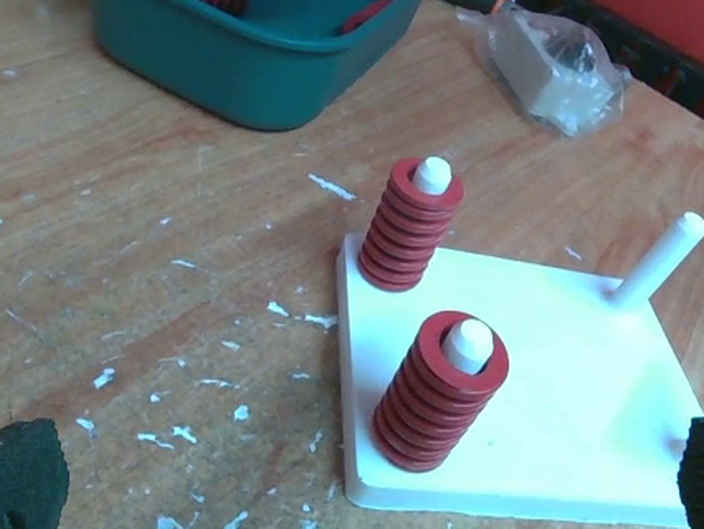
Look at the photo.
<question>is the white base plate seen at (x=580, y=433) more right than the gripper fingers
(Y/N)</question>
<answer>Y</answer>
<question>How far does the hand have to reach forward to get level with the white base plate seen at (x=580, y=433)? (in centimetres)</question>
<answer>About 12.0 centimetres</answer>
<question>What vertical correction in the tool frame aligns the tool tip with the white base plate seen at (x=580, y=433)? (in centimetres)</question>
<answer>11.1 centimetres down</answer>
